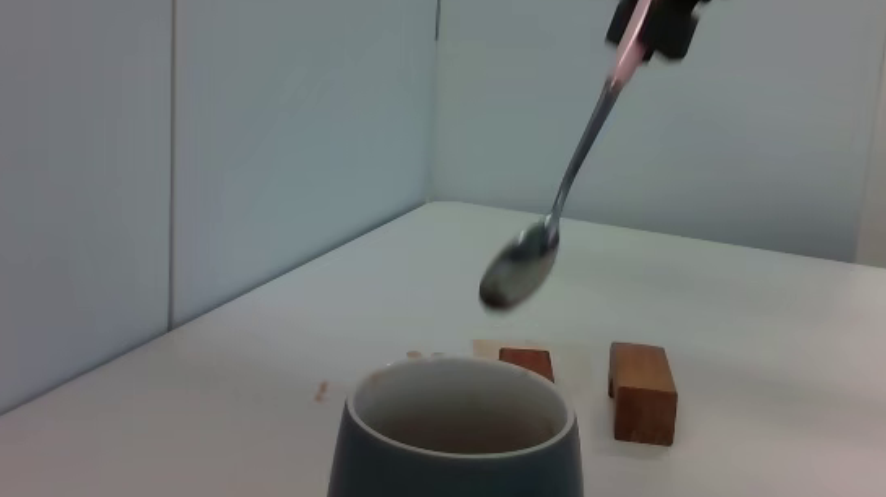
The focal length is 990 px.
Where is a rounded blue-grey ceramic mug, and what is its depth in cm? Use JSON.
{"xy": [469, 421], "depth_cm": 36.7}
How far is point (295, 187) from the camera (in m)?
0.762
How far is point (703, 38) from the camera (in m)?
0.914
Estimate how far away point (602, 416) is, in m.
0.536
